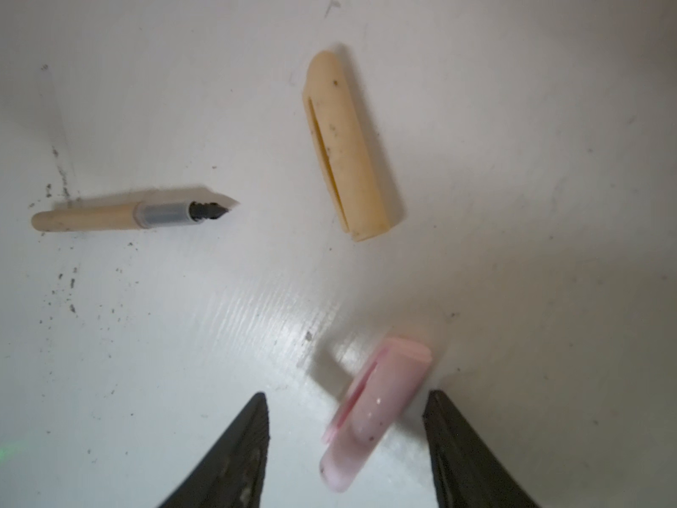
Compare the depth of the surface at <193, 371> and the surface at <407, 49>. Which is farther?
the surface at <193, 371>
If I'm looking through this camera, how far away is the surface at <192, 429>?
about 5.4 in
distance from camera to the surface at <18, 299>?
about 7.1 in
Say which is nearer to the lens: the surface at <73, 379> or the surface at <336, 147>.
the surface at <336, 147>
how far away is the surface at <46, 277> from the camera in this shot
about 6.6 in
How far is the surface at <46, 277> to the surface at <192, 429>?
about 4.8 in
